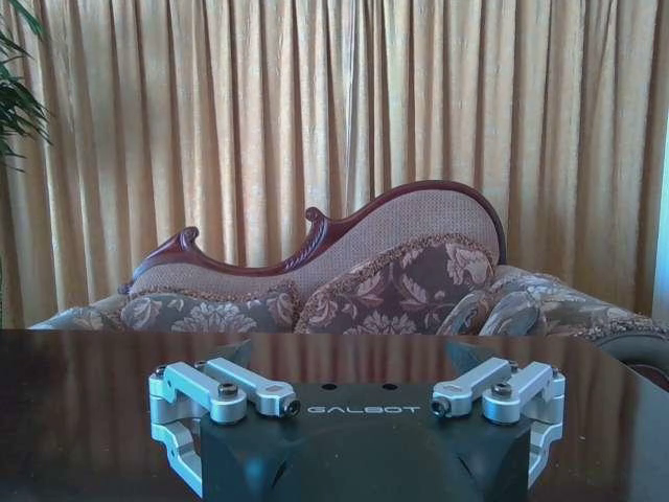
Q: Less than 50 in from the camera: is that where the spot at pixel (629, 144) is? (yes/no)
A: No.
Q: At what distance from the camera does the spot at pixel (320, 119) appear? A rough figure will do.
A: About 223 cm.
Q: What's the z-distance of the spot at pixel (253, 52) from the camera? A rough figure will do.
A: The depth is 223 cm.
